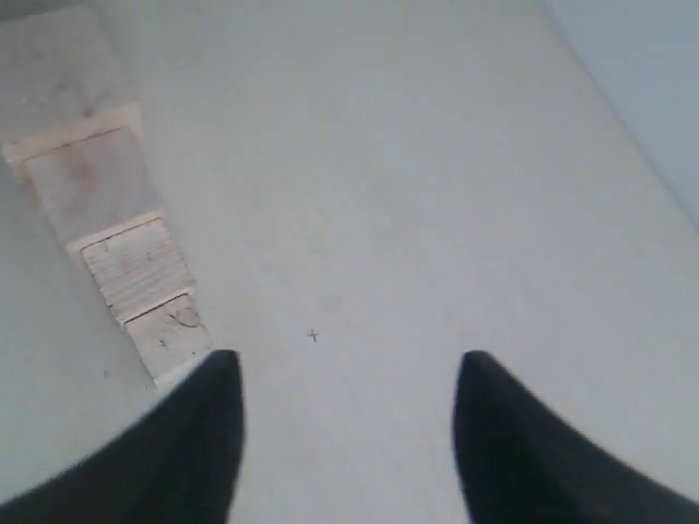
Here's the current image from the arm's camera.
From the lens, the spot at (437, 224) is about 44.7 centimeters away.
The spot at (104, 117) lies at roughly 32.7 centimeters from the camera.
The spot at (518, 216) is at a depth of 46.8 centimeters.
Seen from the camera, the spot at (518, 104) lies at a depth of 51.2 centimeters.
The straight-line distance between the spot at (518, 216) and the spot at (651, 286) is 13.3 centimeters.
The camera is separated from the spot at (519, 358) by 42.2 centimeters.
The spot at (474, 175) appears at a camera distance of 47.2 centimeters.
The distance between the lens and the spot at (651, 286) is 47.6 centimeters.
